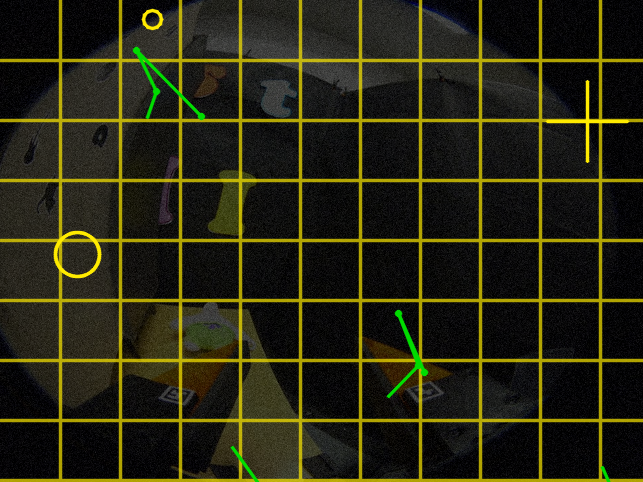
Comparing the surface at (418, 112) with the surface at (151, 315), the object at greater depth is the surface at (418, 112).
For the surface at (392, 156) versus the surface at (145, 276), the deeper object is the surface at (392, 156).
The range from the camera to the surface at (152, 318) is 46.3 cm.
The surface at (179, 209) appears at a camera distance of 64.6 cm.
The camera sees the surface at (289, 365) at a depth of 96.8 cm.
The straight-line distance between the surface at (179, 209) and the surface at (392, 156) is 82.2 cm.
